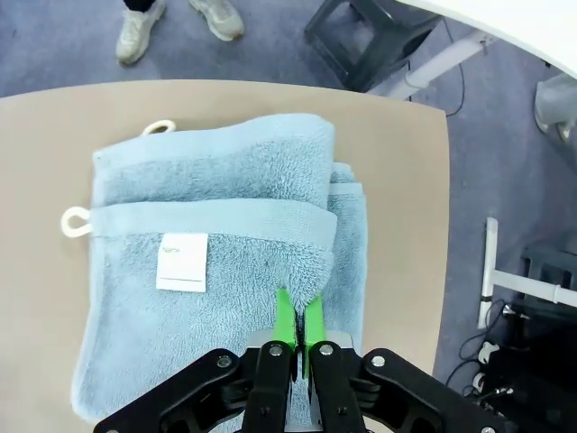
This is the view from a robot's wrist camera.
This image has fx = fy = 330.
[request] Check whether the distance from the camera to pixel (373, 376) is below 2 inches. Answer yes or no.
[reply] no
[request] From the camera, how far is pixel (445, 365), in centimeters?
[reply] I'd say 126.7 centimeters.
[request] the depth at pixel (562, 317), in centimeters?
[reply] 100.2 centimeters.
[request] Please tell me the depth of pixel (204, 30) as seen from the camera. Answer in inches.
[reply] Roughly 42.1 inches.
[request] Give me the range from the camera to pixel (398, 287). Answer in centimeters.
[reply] I'd say 25.2 centimeters.
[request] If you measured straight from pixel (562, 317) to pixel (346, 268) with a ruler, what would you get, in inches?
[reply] Close to 55.8 inches.
